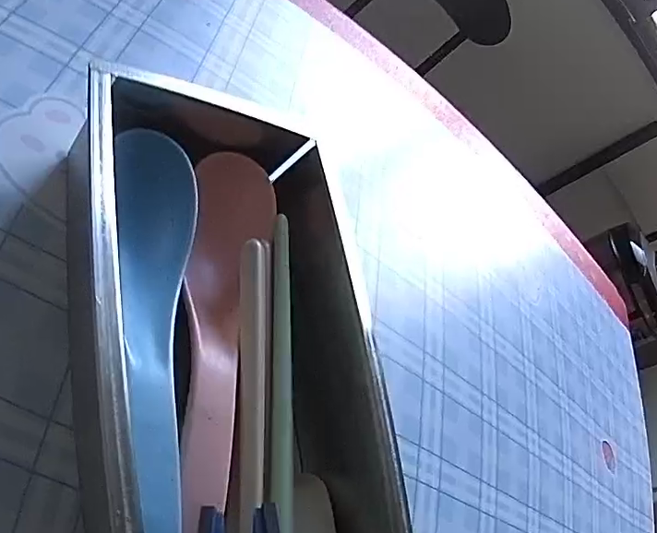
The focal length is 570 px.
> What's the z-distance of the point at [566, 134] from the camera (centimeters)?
Approximately 128.4 cm
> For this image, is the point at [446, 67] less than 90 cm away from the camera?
No
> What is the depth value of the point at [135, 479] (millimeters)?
Approximately 112 mm
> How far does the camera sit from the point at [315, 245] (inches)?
Approximately 8.2 in
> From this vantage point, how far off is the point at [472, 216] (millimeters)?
Approximately 391 mm
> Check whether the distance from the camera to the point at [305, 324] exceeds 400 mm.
No
